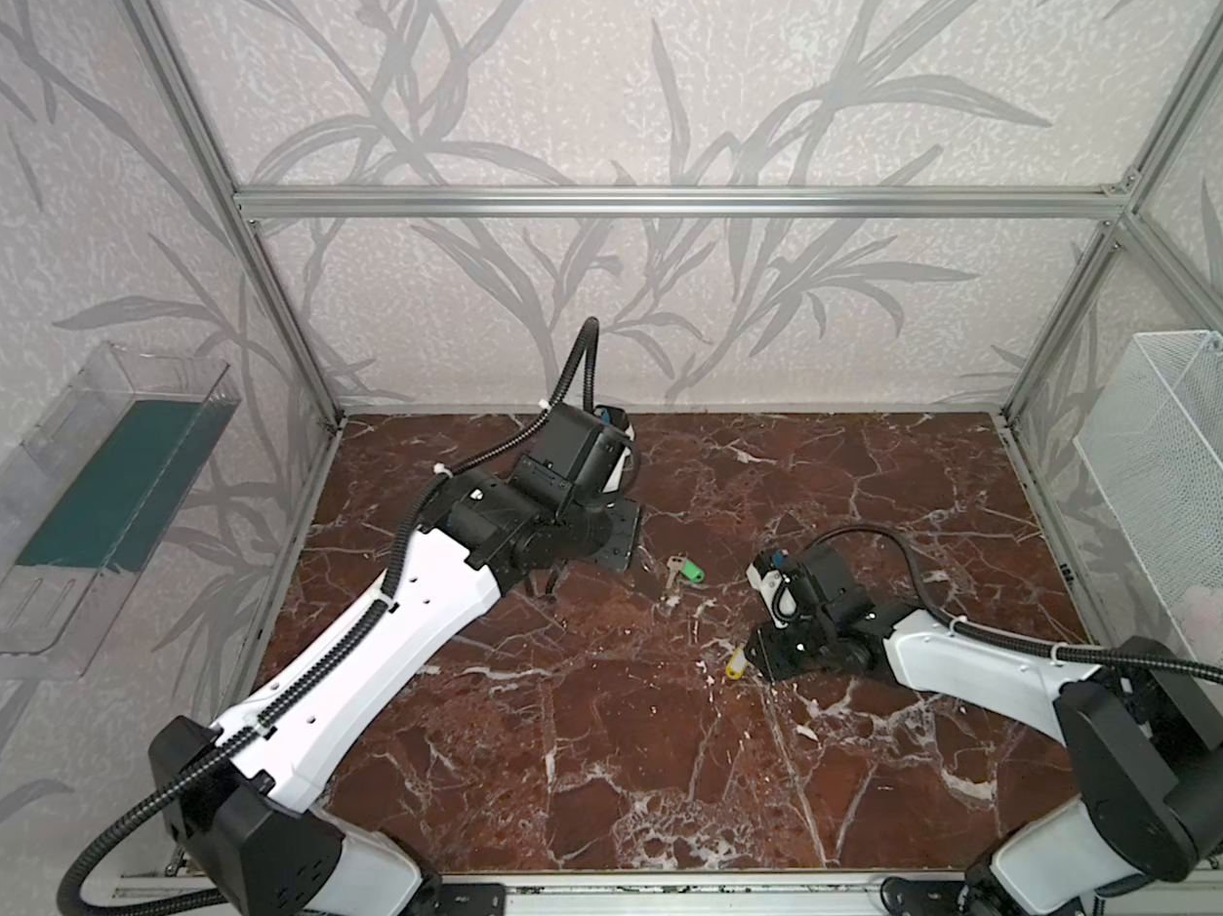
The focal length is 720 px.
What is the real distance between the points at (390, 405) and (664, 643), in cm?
65.1
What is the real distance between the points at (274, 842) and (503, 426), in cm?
86.4
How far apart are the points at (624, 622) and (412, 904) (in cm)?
42.4
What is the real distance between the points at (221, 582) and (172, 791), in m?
0.67
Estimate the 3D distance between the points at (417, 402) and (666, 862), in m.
0.85
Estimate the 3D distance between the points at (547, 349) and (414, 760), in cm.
65.1
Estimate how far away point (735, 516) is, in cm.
110.8
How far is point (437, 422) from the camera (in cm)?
123.3
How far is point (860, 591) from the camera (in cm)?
73.6
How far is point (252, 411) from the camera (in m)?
1.05
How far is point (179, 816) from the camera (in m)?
0.44
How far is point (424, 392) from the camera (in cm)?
125.6
